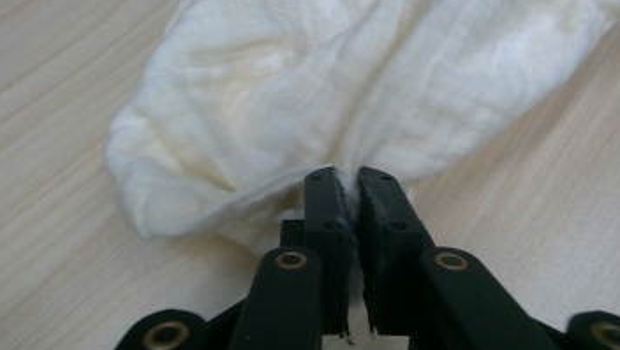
Q1. How far do you reckon pixel column 201, row 250 is from pixel column 453, row 287?
A. 3.4 inches
B. 5.2 inches
C. 2.2 inches
A1. A

Q2. What depth does the camera see pixel column 453, row 287 at?
A. 4.2 inches
B. 7.0 inches
C. 2.5 inches
D. 1.5 inches
A2. C

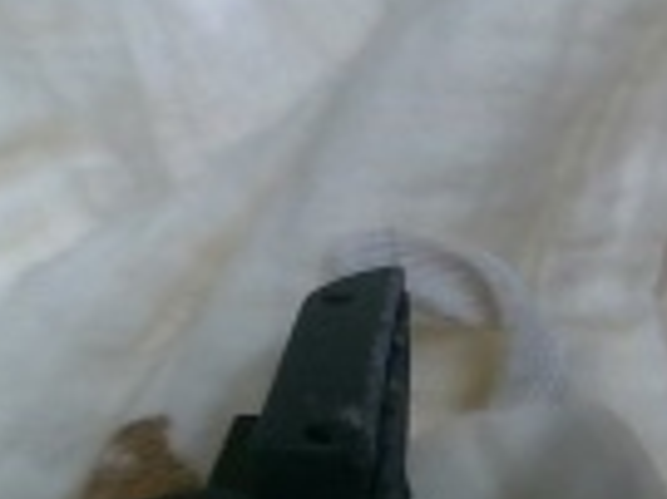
Q3. How far do you reckon pixel column 625, row 422 is from pixel column 209, row 140?
A. 3.1 inches
B. 0.8 inches
C. 1.6 inches
A3. A

Q4. What depth does the camera see pixel column 639, row 313 at?
A. 3.2 inches
B. 2.2 inches
C. 4.7 inches
A4. C

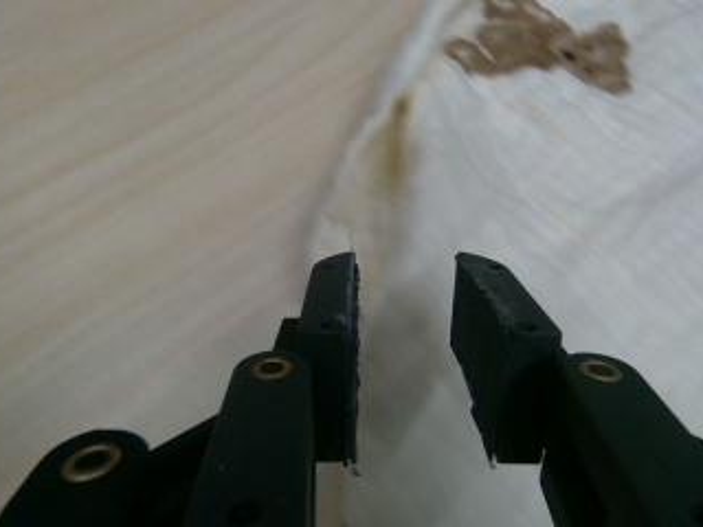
Q5. How far do you reckon pixel column 29, row 38 is from pixel column 157, row 167?
A. 3.7 inches
B. 6.7 inches
C. 12.3 inches
D. 2.0 inches
A5. A

Q6. What depth does the camera see pixel column 29, row 38 at?
A. 3.9 inches
B. 7.9 inches
A6. B

